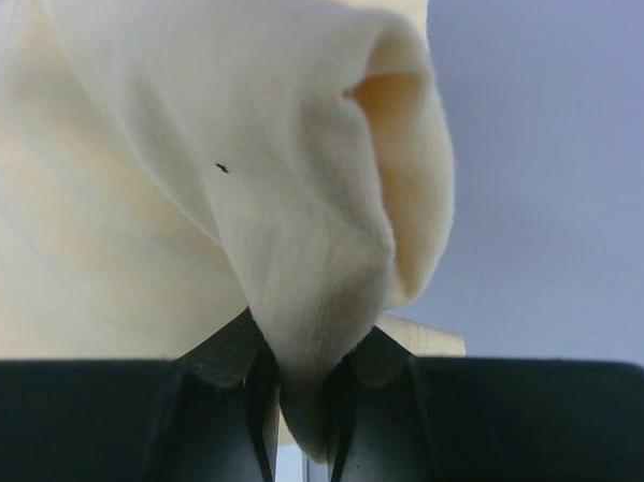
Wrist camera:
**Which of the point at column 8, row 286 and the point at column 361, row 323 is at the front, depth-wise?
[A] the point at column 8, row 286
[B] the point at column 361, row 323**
B

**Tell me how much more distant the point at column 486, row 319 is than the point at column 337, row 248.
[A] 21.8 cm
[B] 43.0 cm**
A

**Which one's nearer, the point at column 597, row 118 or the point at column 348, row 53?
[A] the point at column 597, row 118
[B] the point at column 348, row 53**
B

